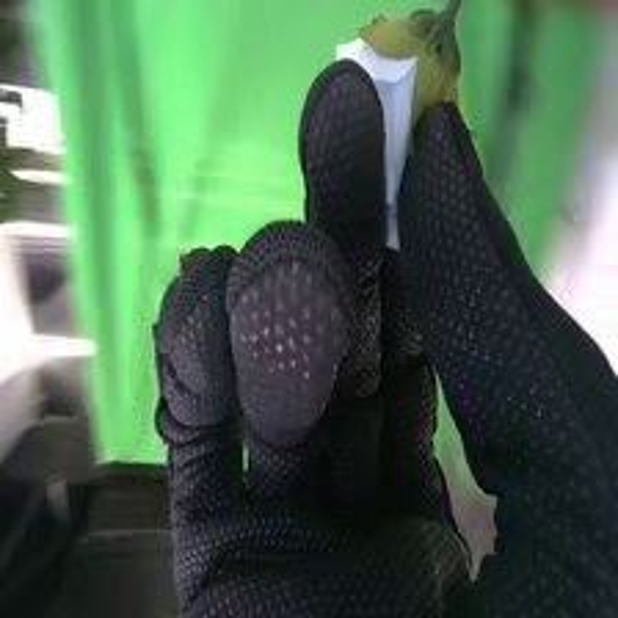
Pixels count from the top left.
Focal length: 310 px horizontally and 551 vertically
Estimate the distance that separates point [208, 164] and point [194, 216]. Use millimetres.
A straight line from point [208, 164] to point [194, 216] would be 116 mm long.
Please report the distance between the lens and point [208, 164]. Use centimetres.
The z-distance from the camera to point [208, 164] is 107.0 cm.
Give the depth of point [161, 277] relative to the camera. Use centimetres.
Along the camera's viewing axis, point [161, 277] is 112.2 cm out.
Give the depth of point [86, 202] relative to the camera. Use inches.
Point [86, 202] sits 40.4 in from the camera.
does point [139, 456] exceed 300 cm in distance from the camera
No
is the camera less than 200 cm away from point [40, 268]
No
